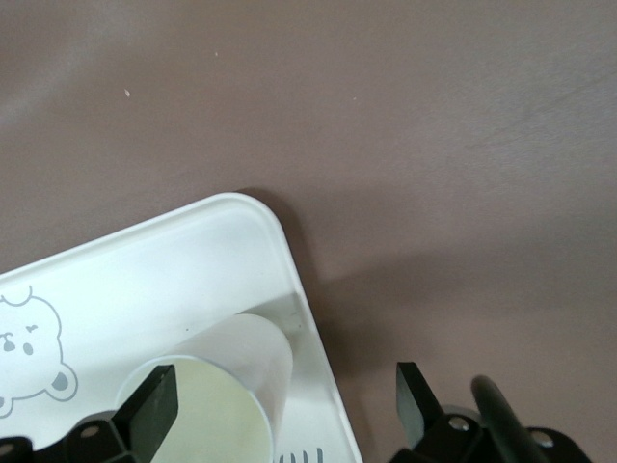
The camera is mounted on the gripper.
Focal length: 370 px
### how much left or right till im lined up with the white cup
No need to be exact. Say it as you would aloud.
left: two centimetres

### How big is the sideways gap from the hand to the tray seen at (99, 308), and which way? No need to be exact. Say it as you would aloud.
left: fourteen centimetres

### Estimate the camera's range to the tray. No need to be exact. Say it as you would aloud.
twenty-six centimetres

